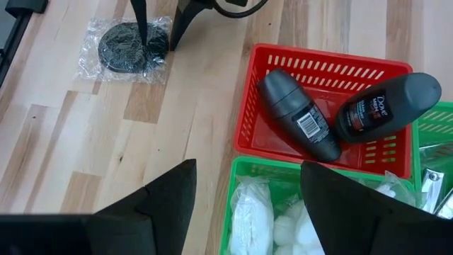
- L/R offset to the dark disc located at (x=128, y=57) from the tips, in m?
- It's 0.140 meters to the left.
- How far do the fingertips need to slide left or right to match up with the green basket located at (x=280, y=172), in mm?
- Approximately 40 millimeters to the right.
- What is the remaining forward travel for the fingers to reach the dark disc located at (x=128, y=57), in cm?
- Roughly 21.6 centimeters ahead of the tips.
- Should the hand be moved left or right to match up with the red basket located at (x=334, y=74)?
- The red basket located at (x=334, y=74)? right.
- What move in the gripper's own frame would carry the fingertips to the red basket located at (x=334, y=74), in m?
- Shift 0.105 meters to the right, 0.024 meters up and 0.155 meters forward.
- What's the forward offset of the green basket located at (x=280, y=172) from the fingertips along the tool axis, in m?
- About 0.092 meters along the axis.
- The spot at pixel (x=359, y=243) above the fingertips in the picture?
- No.
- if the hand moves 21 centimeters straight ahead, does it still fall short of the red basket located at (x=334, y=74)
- No.
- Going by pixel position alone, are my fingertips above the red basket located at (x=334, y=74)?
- No.
